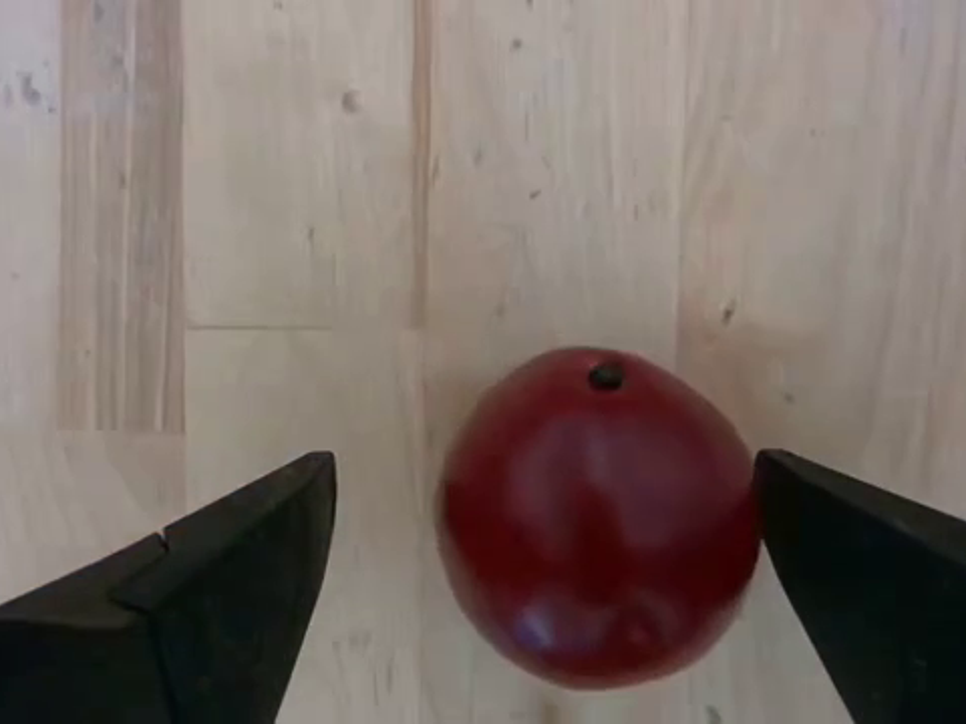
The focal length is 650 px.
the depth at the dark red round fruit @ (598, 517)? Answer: 83 mm.
